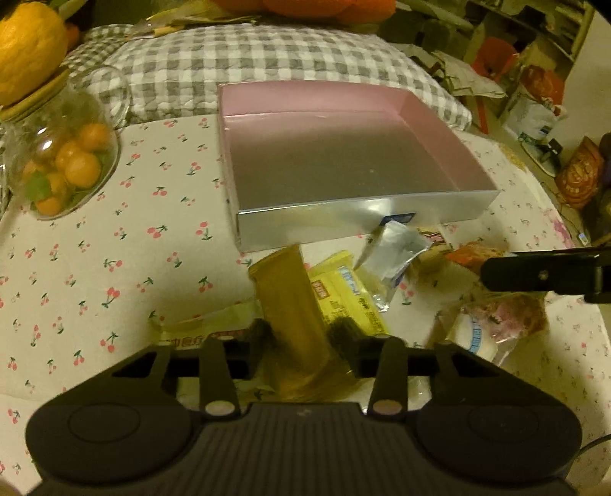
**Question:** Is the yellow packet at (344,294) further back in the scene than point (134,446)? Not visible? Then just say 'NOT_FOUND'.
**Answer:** Yes.

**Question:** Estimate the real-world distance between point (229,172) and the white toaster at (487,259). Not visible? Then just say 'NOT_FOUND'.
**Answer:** NOT_FOUND

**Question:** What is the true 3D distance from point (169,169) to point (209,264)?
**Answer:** About 119 mm.

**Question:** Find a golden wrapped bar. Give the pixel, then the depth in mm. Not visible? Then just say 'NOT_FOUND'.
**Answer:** (294,305), 160 mm

